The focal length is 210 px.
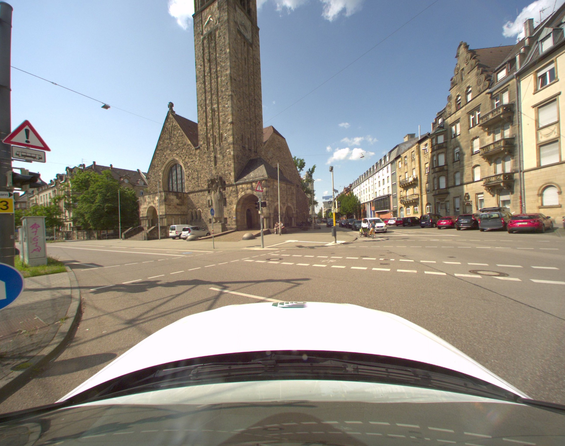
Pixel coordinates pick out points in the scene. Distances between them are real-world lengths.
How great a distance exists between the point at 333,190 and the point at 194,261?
36.4 feet

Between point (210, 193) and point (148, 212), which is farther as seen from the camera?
point (148, 212)

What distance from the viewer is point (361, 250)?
10993 millimetres

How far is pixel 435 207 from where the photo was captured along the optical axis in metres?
36.7

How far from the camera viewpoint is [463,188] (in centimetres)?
2993

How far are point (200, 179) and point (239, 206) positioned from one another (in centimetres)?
835

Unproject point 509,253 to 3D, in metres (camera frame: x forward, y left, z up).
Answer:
(8.35, -8.81, -1.25)

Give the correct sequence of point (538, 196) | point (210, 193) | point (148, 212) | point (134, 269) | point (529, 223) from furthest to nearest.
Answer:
point (148, 212) → point (210, 193) → point (538, 196) → point (529, 223) → point (134, 269)

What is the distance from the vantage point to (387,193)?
57.0m

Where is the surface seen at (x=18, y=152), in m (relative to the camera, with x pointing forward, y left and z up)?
(5.62, 7.13, 1.81)

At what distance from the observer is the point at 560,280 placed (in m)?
4.82

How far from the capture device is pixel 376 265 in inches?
282

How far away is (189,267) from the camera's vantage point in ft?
26.0

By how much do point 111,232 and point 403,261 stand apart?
46.0 m

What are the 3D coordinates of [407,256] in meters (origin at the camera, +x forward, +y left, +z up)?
(8.64, -4.95, -1.41)

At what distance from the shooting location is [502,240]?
12364mm

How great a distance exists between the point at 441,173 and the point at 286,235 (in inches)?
1135

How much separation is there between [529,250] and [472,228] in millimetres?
16975

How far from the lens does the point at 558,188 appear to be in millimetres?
18606

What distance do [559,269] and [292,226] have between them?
84.4 ft

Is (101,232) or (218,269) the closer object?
(218,269)

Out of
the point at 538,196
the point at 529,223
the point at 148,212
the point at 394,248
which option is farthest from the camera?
the point at 148,212

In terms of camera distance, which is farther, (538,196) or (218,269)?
(538,196)
